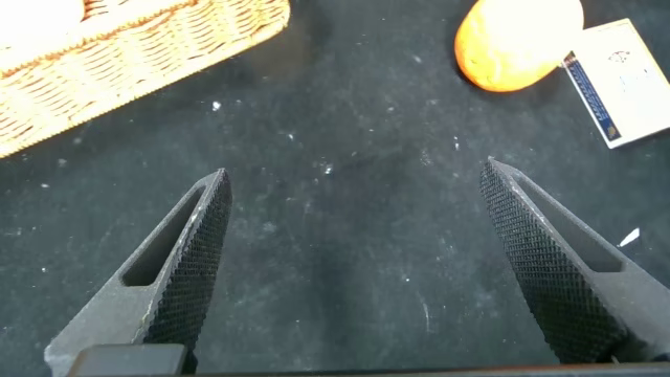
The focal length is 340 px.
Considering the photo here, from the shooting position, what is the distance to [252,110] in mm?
240

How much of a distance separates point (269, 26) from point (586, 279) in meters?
0.24

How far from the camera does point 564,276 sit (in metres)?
0.08

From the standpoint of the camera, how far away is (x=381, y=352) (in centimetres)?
21.0

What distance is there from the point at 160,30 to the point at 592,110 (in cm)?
32.4

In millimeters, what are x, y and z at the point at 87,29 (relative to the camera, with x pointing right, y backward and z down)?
(-121, -168, -79)

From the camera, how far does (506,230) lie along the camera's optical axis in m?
0.10

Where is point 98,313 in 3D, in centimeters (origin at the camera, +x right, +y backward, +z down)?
(-4.7, -6.9, 2.6)

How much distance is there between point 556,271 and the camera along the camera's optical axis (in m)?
0.08

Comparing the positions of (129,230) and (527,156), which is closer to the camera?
(129,230)

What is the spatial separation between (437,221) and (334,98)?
11.5 centimetres

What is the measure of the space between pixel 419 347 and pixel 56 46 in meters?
0.26

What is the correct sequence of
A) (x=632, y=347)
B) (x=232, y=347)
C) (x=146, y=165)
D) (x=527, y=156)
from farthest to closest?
(x=527, y=156)
(x=146, y=165)
(x=232, y=347)
(x=632, y=347)

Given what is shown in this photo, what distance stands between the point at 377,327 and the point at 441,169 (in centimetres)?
11.9

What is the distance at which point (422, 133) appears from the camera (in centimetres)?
25.2

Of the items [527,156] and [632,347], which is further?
[527,156]

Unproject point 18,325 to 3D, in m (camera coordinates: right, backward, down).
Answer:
(-0.174, -0.189, 0.078)

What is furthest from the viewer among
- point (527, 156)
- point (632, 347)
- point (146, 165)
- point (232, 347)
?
point (527, 156)

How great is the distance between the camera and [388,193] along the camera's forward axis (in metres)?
0.24

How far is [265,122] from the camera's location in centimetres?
23.9

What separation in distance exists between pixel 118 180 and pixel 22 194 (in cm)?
5.5

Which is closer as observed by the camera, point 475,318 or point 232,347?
point 232,347

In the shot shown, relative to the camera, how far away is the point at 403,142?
0.815ft
